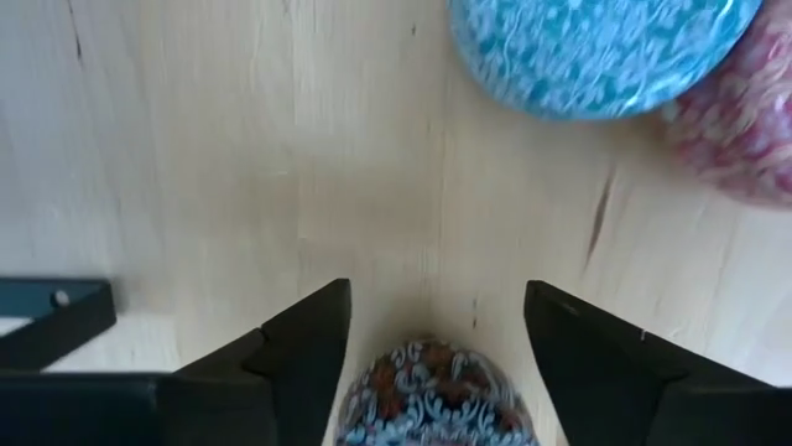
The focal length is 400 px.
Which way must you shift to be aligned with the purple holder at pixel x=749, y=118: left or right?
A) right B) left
A
